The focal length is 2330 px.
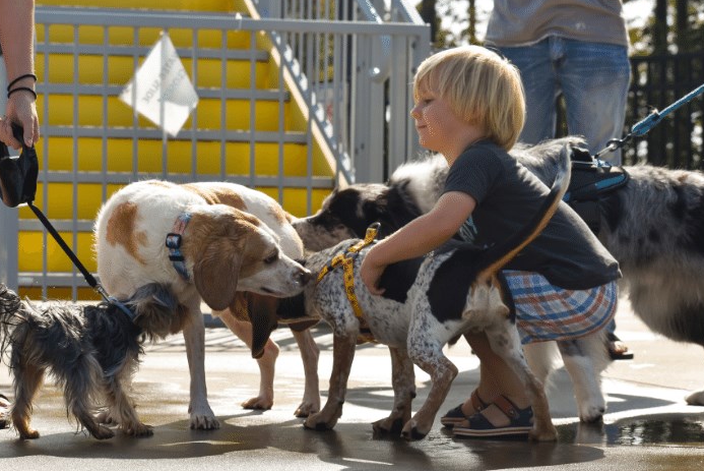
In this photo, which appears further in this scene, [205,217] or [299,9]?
[299,9]

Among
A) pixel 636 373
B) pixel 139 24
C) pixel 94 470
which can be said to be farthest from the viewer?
pixel 139 24

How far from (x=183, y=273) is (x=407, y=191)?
217 cm

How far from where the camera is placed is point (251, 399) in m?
9.43

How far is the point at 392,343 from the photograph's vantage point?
27.6ft

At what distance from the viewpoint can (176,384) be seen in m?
10.4

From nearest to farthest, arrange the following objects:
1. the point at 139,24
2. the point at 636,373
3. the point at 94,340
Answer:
the point at 94,340 → the point at 636,373 → the point at 139,24

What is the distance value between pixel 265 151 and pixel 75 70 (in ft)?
8.16

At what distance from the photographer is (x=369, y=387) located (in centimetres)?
1053

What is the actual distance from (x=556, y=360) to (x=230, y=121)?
10281 mm

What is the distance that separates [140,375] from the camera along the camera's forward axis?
10.8 m

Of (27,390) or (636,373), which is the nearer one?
(27,390)

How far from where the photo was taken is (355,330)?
831 centimetres

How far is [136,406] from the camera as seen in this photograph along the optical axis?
339 inches

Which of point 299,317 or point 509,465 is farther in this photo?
point 299,317

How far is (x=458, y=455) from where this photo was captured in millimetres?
7251

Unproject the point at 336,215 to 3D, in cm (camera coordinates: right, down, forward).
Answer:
(-7, -9, 1088)

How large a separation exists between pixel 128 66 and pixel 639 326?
18.5ft

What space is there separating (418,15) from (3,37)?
8951mm

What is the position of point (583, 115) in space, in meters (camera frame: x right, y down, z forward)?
(1.21, -0.63, 12.19)

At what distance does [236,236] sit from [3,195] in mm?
841

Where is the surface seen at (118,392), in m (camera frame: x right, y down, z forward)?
(-0.79, 0.53, 7.88)

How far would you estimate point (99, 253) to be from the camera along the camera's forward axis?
908 cm
